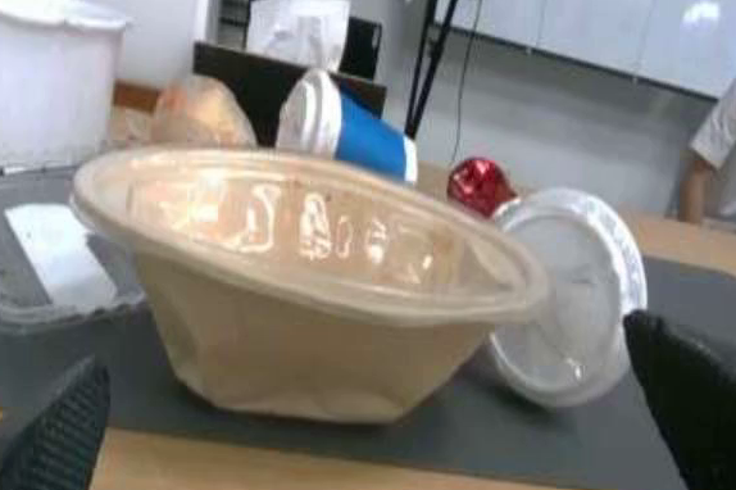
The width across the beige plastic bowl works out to fourteen centimetres.
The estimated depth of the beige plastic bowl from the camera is twenty centimetres.
